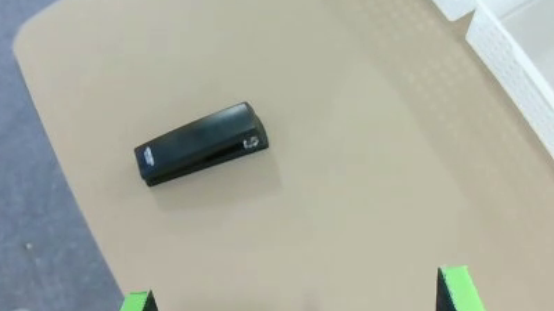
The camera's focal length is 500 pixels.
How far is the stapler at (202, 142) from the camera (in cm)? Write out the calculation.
Actual size ~ 11.5 cm
Endpoints: (138, 164), (261, 123)
Size in pixels = sqrt((261 - 138)**2 + (164 - 123)**2) = 130 px
Depth = focal length * actual size / size in pixels = 500 * 11.5 / 130 = 44.2 cm
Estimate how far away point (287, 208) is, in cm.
45.4
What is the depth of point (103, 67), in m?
0.507
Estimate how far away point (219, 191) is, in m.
0.461
